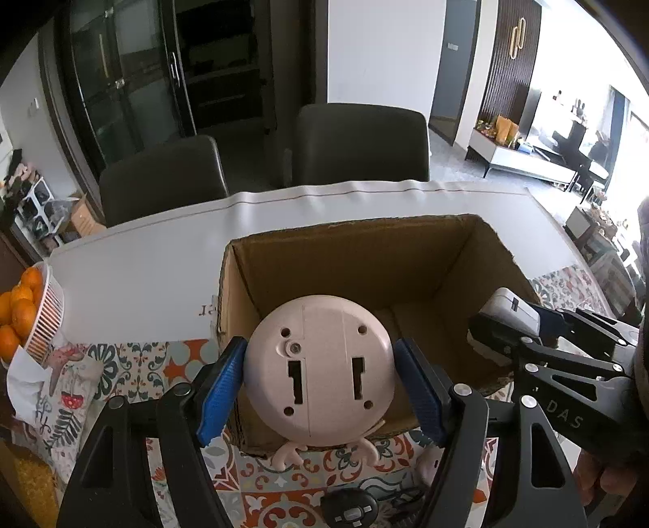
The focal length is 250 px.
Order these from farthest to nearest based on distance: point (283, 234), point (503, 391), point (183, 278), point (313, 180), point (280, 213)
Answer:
point (313, 180) > point (280, 213) > point (183, 278) > point (503, 391) > point (283, 234)

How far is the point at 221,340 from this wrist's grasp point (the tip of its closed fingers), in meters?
0.058

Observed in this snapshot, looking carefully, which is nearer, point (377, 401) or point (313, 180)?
point (377, 401)

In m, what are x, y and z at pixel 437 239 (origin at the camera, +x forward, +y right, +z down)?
(0.212, 0.107, -0.035)

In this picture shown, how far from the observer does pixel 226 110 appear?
2.373 metres

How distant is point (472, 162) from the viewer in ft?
7.018

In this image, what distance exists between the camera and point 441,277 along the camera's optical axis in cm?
27.0

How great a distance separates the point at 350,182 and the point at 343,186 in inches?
0.81

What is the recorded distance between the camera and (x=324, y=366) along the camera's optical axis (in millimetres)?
98

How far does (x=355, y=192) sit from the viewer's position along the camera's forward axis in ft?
1.549

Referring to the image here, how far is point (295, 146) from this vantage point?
1.950 feet

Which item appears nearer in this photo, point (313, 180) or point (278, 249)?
point (278, 249)

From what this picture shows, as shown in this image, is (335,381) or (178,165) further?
(178,165)

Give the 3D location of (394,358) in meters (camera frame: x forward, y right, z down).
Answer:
(0.105, 0.032, 0.037)

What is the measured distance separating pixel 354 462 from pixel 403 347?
0.198 metres

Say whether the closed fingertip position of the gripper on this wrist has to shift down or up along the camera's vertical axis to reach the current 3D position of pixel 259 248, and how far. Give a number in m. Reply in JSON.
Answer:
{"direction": "up", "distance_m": 0.056}

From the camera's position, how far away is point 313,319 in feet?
0.358

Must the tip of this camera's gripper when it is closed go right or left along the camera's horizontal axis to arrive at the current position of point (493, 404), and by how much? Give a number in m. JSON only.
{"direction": "right", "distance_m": 0.061}

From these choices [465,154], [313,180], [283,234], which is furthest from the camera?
[465,154]

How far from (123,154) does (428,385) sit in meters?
1.779

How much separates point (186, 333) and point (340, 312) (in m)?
0.273

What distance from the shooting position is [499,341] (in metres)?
0.116

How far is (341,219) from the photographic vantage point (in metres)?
0.426

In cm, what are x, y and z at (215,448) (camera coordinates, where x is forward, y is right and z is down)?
(21.3, -11.9, 19.3)

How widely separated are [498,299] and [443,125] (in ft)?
12.216

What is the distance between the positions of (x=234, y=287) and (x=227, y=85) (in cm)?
313.2

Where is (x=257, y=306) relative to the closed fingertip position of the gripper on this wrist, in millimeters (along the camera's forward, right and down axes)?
(115, -64, -4)
